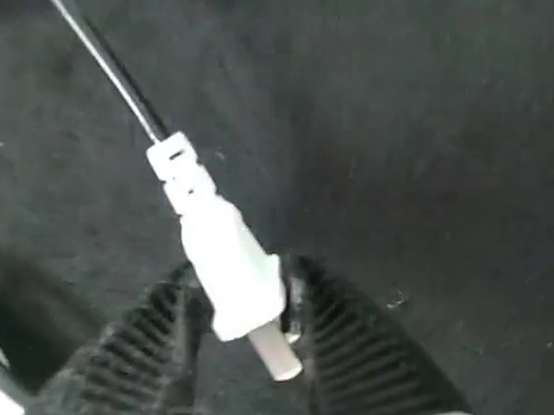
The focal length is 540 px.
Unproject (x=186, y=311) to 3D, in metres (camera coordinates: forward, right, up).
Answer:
(0.109, -0.018, -0.021)

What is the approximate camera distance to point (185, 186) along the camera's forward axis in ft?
0.35

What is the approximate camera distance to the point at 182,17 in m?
0.13

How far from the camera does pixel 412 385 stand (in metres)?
0.09

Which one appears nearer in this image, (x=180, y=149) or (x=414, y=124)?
(x=180, y=149)

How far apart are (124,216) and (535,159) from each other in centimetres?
10.7

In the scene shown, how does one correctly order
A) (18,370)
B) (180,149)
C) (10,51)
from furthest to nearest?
(18,370) > (10,51) > (180,149)

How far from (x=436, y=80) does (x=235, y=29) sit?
5.1 cm

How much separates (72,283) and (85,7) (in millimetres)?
71

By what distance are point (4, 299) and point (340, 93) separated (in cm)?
10.5

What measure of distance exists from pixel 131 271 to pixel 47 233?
2.4cm

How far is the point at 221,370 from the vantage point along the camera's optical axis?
153mm

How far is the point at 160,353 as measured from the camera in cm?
9.8

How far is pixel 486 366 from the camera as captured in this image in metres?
0.15

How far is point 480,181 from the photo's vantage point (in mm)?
139

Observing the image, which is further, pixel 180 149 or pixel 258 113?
pixel 258 113

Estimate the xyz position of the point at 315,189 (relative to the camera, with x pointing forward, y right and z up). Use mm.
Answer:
(140, 10, 5)

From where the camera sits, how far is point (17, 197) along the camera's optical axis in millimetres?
142

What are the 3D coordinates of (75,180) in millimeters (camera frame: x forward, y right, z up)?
(141, -52, 7)

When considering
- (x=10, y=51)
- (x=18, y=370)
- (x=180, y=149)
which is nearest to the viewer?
(x=180, y=149)

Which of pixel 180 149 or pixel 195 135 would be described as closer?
pixel 180 149

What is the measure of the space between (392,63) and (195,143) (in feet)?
0.17

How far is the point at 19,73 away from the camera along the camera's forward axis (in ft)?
0.44
